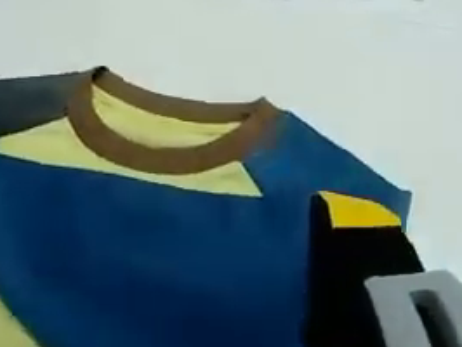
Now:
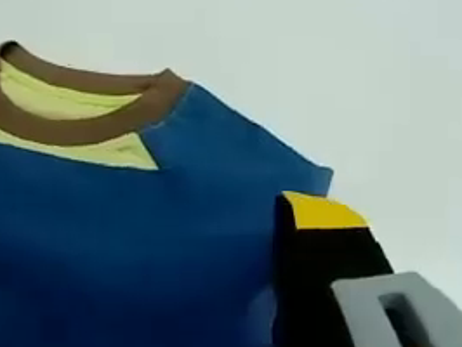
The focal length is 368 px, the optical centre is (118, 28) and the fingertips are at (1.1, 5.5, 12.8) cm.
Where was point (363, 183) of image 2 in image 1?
[435, 203]
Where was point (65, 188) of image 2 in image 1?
[164, 212]
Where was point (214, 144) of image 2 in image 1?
[311, 171]
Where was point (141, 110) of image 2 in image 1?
[242, 138]
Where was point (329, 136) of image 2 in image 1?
[406, 161]
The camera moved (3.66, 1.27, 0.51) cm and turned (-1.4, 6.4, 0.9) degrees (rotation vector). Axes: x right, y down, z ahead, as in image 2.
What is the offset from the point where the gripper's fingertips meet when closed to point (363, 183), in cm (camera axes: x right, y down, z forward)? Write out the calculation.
Match in image 1: (435, 203)
Lens distortion: too large to triangulate
Depth ≈ 14.4 cm
Right of the camera ≈ 12.5 cm
Down from the camera ≈ 7.9 cm
Offset = (right, down, depth) - fingertips = (12.5, 7.9, 14.4) - (1.1, 5.5, 12.8) = (11.4, 2.4, 1.6) cm
Would the fingertips close on that exact spot? no
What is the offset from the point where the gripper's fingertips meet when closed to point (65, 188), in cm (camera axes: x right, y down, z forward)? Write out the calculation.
Match in image 1: (164, 212)
Lens distortion: too large to triangulate
Depth ≈ 16.2 cm
Right of the camera ≈ -2.5 cm
Down from the camera ≈ 7.6 cm
Offset = (right, down, depth) - fingertips = (-2.5, 7.6, 16.2) - (1.1, 5.5, 12.8) = (-3.6, 2.1, 3.4) cm
Would the fingertips close on that exact spot? no
